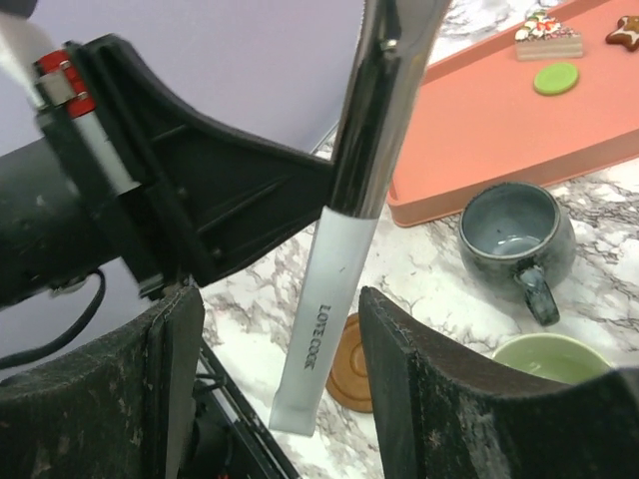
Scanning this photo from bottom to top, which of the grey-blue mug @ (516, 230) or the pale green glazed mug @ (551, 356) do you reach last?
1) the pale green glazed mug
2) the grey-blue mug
2
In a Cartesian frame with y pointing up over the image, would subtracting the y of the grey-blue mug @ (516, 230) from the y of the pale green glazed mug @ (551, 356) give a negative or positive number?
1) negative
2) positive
1
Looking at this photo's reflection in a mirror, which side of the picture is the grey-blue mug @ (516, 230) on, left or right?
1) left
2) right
1
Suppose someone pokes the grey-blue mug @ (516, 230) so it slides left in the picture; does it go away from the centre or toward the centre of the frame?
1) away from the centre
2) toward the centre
2
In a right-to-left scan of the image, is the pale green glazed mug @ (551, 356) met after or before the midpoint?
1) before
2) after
1
